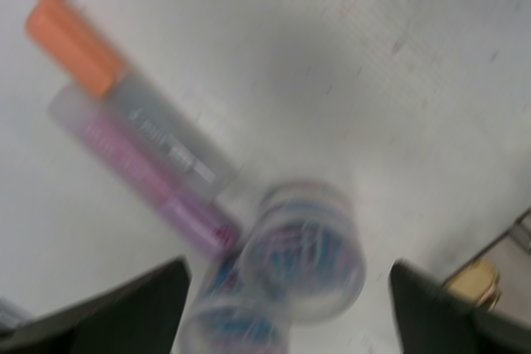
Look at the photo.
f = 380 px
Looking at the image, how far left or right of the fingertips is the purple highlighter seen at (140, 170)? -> 0.081 m to the left.
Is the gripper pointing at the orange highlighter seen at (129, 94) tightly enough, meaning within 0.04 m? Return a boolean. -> False
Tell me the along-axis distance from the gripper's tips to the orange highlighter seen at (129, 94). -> 0.083 m.
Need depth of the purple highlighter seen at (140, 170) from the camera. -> 0.200 m.
